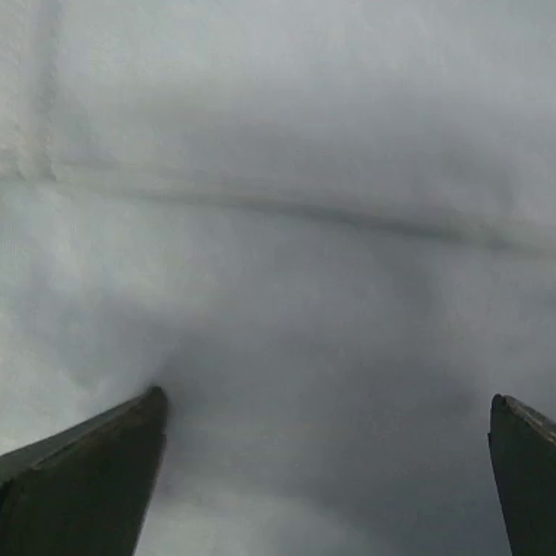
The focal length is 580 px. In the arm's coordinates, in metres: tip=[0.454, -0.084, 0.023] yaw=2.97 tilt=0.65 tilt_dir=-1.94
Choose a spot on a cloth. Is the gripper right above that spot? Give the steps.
Cloth: pixel (343, 212)
Going straight down, the gripper lands at: (320, 394)
Error right in the image ≈ 0.006 m
Error up in the image ≈ 0.049 m
Image right, in the arm's axes = (cos(yaw), sin(yaw)) = (cos(2.97), sin(2.97)) = (-0.985, 0.171)
Image up, in the arm's axes = (-sin(yaw), cos(yaw)) = (-0.171, -0.985)
Move = error right × image right + error up × image up = 0.006 × (-0.985, 0.171) + 0.049 × (-0.171, -0.985) = (-0.014, -0.047) m
Target = tip + move = (0.454, -0.084) + (-0.014, -0.047) = (0.440, -0.131) m
Length of the move = √((-0.014)² + (-0.047)²) = 0.049 m
Lined up (within 0.02 m)? 0.049 ≥ 0.02, so no
